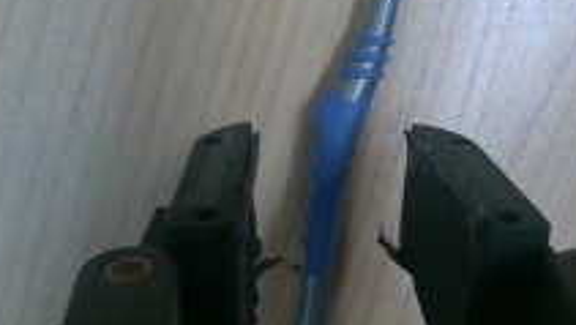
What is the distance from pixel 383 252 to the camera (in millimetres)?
133

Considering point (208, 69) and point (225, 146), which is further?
point (208, 69)

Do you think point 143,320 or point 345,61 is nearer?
point 143,320

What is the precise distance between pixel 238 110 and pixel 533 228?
0.072 meters

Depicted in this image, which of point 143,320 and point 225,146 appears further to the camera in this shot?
point 225,146

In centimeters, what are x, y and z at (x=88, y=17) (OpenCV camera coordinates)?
(-4.3, -3.1, 12.6)

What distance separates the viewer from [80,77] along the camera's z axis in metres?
0.128

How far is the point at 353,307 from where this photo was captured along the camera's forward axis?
0.135 metres

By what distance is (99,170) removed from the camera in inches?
5.15

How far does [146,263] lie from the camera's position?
0.074 metres

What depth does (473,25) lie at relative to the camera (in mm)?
125

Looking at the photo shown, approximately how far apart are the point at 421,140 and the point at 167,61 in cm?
5.8

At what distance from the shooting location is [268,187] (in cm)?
13.1

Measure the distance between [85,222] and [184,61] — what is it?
42 millimetres

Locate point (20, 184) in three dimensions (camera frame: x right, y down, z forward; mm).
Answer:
(-60, 5, 131)

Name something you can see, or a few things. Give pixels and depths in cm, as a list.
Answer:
- toothbrush (339, 116): 11.8 cm

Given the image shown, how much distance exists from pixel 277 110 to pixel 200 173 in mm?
44

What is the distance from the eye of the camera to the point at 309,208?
0.126m
